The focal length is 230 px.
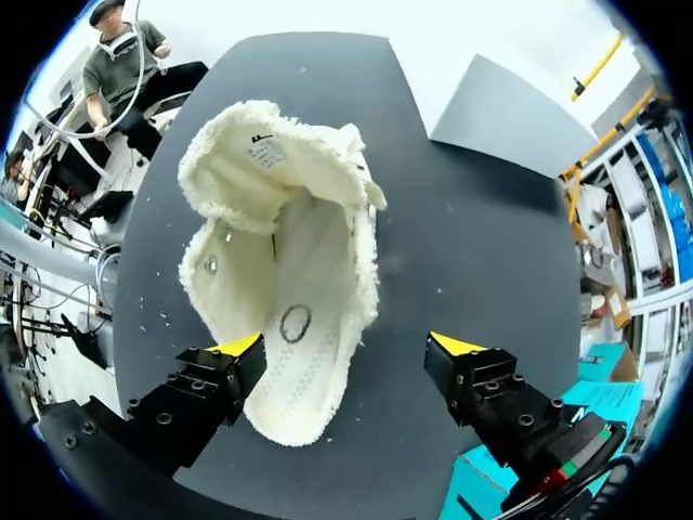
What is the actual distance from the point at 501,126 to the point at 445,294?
22.6 cm

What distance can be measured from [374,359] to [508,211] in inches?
9.66

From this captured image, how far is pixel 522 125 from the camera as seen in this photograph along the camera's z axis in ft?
0.630

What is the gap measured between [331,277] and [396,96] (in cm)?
28.3

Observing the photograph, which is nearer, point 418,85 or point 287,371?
point 287,371

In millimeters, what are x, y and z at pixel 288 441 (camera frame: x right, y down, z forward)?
(-41, 128, 117)

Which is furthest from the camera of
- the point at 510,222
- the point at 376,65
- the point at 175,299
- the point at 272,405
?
the point at 376,65

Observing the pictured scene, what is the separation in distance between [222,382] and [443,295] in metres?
0.195

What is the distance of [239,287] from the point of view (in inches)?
5.22

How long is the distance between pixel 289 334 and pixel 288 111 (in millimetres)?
263

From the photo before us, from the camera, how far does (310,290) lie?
0.183 m

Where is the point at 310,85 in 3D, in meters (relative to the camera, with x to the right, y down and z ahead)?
(-0.056, -0.255, 0.265)

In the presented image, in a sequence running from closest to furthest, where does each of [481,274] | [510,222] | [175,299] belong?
1. [175,299]
2. [481,274]
3. [510,222]

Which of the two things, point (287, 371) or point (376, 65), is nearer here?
point (287, 371)

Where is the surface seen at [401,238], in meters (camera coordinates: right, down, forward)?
(0.050, -0.018, 0.213)

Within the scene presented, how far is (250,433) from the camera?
0.493ft

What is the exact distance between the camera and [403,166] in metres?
0.237

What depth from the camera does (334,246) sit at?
19.6 cm

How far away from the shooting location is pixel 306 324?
0.175 metres

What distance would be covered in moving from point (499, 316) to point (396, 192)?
0.580 feet

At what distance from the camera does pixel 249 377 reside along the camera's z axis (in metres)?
0.087

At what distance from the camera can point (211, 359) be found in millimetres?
70

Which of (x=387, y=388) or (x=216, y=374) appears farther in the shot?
(x=387, y=388)
